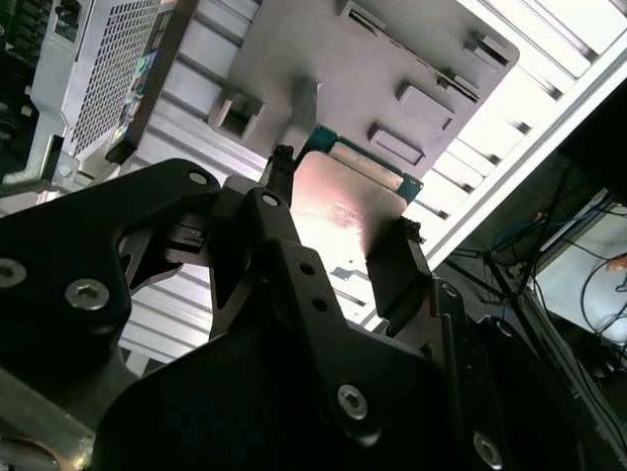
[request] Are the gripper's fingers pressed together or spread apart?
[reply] Spread apart
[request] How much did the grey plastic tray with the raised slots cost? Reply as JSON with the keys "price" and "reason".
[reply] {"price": null, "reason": "The photo can't show what the tray cost."}
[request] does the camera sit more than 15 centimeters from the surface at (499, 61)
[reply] yes
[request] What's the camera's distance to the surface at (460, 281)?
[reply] approx. 162.3 centimeters
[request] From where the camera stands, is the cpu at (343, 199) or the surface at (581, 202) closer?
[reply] the cpu at (343, 199)
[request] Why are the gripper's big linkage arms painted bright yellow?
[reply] They aren't yellow; the gripper's arms are black.
